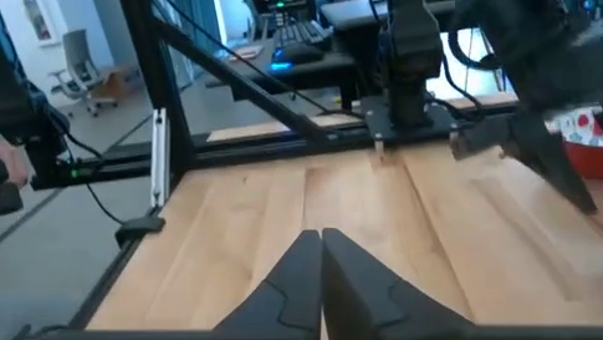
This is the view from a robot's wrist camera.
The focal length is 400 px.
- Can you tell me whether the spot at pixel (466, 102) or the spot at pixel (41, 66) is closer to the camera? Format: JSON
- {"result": "spot at pixel (466, 102)"}
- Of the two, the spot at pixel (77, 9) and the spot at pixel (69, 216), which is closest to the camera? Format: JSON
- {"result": "spot at pixel (69, 216)"}
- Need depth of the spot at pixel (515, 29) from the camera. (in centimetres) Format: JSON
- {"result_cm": 31.7}
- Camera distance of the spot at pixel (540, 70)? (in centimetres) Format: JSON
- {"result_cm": 31.0}
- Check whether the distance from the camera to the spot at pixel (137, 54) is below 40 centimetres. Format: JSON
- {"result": false}
